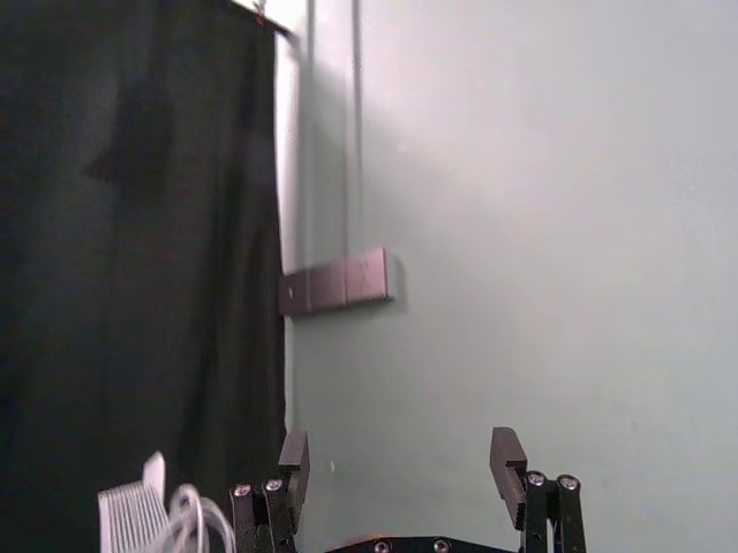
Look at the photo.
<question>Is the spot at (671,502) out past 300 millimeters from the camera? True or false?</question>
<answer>True.</answer>
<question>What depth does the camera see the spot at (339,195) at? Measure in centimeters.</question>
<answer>It's 96.3 centimeters away.</answer>
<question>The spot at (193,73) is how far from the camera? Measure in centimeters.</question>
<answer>I'd say 99.3 centimeters.</answer>
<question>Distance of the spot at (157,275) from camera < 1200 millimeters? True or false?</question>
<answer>True.</answer>
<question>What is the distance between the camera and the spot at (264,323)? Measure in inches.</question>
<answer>Depth: 36.7 inches.</answer>
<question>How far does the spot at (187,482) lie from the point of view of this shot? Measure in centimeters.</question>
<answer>Depth: 80.2 centimeters.</answer>
